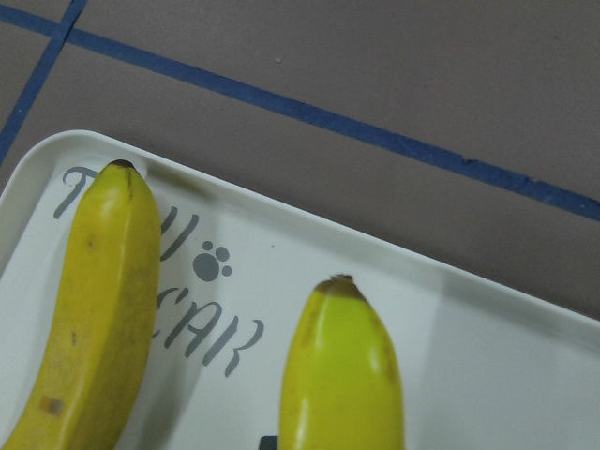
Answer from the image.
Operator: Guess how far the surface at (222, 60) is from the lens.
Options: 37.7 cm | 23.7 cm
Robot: 23.7 cm
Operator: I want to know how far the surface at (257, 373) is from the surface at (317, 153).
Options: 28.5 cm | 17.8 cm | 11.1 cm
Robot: 11.1 cm
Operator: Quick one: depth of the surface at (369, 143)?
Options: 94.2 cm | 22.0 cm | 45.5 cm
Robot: 22.0 cm
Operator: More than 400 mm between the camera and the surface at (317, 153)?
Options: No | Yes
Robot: No
